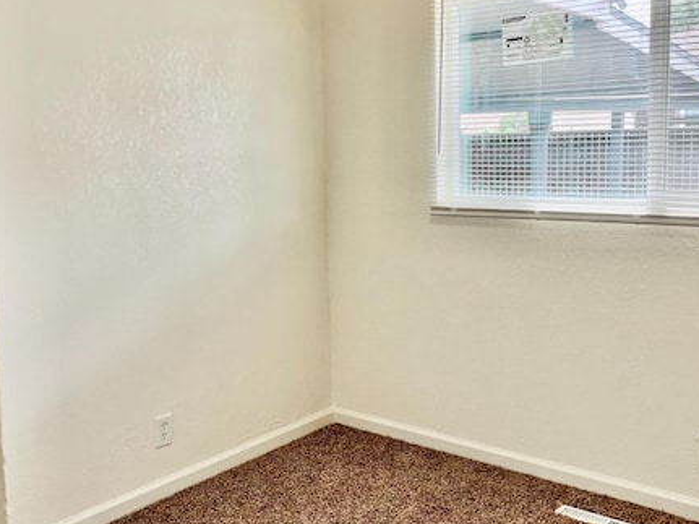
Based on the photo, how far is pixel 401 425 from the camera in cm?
341

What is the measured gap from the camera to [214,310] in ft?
10.0

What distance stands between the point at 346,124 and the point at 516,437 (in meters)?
1.54

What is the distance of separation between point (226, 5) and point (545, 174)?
143cm

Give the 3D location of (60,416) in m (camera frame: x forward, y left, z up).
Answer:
(2.58, 0.98, -0.52)

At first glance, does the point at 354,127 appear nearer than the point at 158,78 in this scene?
No

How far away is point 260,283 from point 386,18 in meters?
1.27

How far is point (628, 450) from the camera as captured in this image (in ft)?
9.11

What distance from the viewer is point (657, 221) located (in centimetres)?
258

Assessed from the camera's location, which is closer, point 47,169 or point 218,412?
point 47,169

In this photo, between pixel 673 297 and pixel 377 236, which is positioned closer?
pixel 673 297

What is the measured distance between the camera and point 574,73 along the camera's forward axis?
273 centimetres

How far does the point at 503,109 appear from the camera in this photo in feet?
9.61

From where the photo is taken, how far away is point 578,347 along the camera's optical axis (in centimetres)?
284

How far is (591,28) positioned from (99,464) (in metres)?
2.36

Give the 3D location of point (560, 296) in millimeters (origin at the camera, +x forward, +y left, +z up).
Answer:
(2864, -807, -129)

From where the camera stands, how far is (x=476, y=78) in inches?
118

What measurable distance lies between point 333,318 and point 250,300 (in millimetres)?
525

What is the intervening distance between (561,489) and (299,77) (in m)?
2.03

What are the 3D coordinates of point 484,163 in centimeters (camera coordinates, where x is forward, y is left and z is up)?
(302, -55, 40)

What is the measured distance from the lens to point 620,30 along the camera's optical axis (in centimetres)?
260
